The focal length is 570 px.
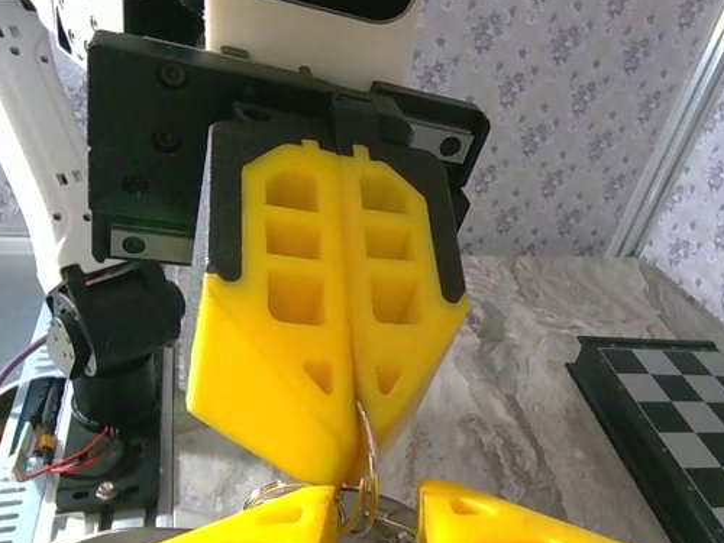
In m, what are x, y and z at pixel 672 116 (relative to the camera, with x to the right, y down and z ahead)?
(0.465, -0.232, 0.842)

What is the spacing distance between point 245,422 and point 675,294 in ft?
2.847

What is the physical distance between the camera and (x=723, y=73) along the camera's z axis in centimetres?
79.3

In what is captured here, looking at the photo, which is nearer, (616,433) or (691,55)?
(616,433)

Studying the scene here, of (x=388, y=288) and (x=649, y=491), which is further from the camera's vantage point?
(x=649, y=491)

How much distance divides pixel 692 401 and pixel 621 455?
0.321 feet

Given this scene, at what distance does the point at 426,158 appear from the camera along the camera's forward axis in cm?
12.9

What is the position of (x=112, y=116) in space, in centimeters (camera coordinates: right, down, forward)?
(-5.5, -3.4, 12.5)

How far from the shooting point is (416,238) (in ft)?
0.376

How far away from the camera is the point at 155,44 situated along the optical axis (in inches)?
4.90

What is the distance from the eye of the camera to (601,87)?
2.591 ft

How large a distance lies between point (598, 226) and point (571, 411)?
45.9 centimetres

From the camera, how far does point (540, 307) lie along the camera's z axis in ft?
2.406

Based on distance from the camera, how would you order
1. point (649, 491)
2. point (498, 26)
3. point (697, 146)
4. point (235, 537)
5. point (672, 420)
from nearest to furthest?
point (235, 537) → point (649, 491) → point (672, 420) → point (498, 26) → point (697, 146)

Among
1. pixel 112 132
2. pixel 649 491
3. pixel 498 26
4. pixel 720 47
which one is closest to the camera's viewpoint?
pixel 112 132

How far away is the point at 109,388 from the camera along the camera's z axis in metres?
0.430

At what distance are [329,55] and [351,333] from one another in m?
0.080

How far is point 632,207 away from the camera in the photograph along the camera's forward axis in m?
0.923

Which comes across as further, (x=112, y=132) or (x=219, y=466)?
(x=219, y=466)

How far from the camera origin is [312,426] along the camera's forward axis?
91mm

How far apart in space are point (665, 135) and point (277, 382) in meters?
0.929

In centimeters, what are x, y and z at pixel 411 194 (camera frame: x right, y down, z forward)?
(1.1, -1.6, 12.1)

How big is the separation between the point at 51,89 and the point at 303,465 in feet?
1.274
